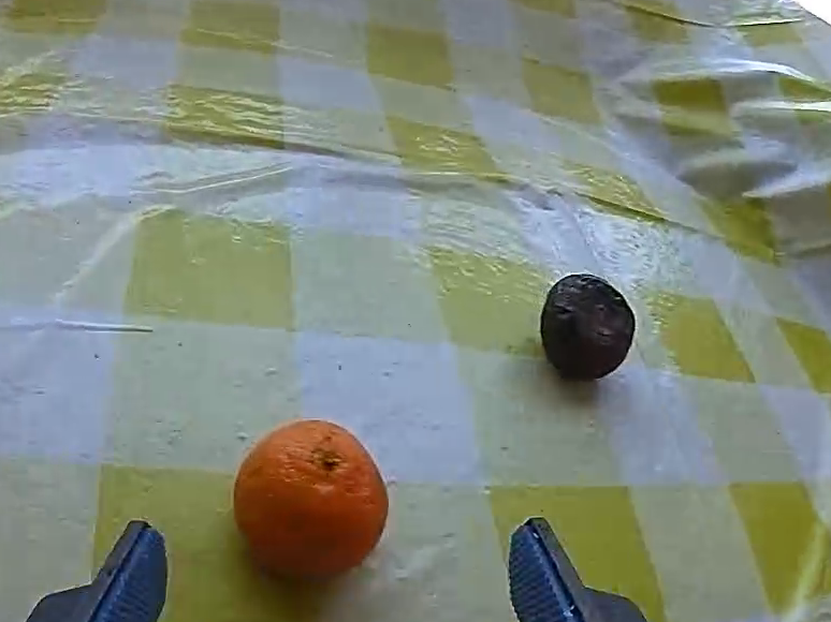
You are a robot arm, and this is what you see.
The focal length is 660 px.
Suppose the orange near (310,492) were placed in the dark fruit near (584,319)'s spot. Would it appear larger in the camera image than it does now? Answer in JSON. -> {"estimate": "no"}
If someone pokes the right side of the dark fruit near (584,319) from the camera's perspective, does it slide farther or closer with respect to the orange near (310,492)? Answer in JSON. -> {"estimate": "closer"}
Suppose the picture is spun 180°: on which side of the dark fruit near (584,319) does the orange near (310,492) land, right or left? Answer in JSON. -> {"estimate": "right"}
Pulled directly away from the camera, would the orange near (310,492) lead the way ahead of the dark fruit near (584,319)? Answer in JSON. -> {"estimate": "no"}
